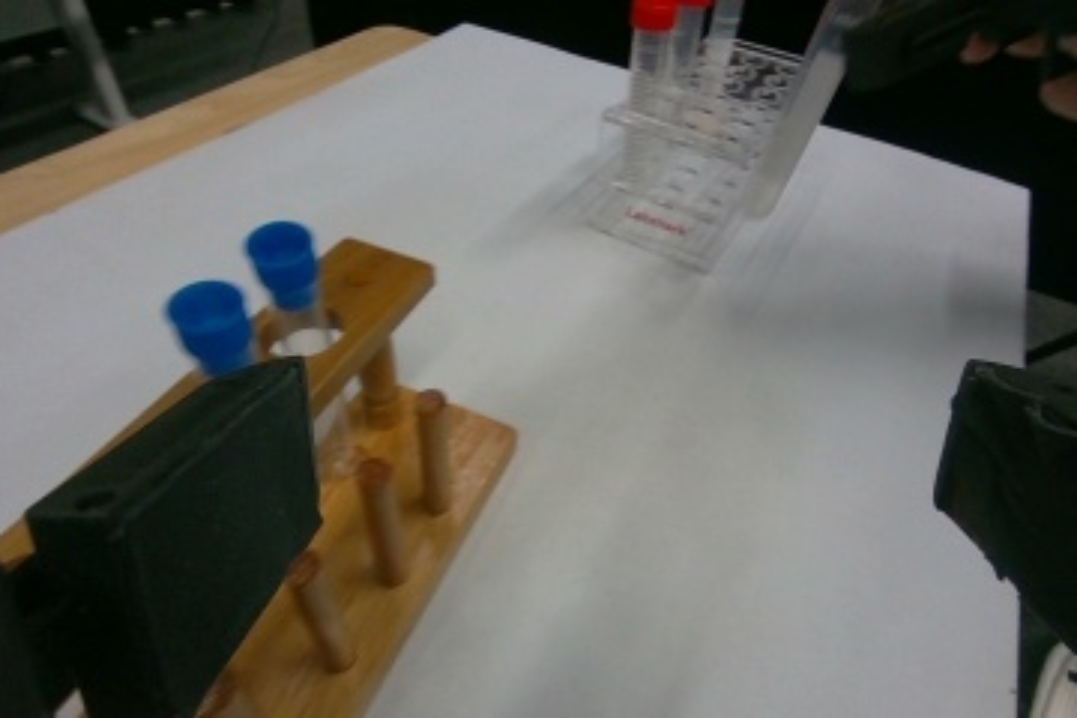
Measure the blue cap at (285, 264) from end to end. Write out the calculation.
Actual size ~ 2.2 cm
Edges: (272, 222), (300, 307)
Size in the image = sqrt((300 - 272)**2 + (307 - 222)**2) = 89 px
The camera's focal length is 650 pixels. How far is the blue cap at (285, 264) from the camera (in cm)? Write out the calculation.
Distance = focal length * actual size / size in the image = 650 * 2.2 / 89 = 16.1 cm
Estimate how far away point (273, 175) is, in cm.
40.4
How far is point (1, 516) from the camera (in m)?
0.231
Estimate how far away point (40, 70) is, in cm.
177.0
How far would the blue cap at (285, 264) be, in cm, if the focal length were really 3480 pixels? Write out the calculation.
Distance = focal length * actual size / size in the image = 3480 * 2.2 / 89 = 86.0 cm
